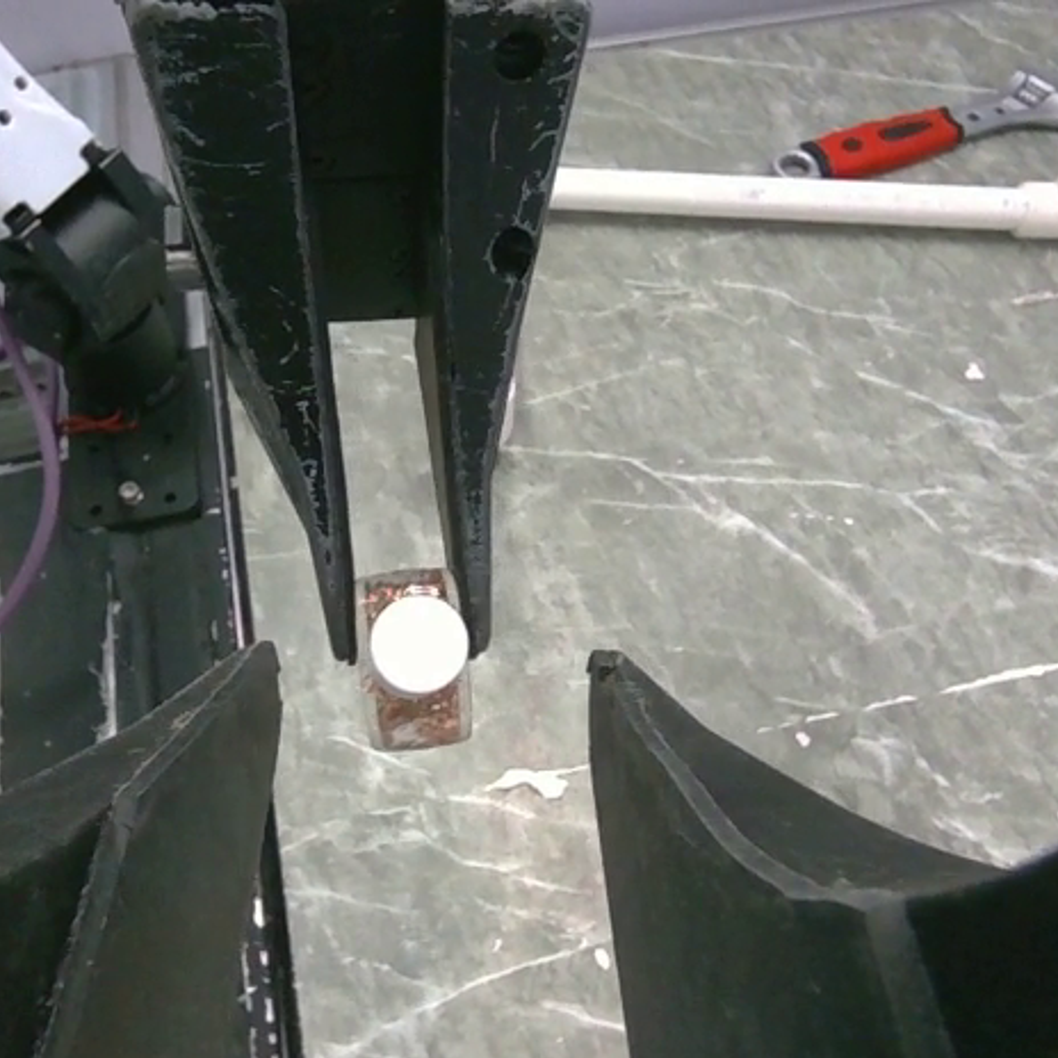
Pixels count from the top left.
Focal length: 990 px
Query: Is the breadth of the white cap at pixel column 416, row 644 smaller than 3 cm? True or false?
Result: True.
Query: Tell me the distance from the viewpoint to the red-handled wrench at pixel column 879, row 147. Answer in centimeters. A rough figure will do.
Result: Roughly 65 cm.
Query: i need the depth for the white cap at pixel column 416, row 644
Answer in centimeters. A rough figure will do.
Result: Roughly 16 cm.
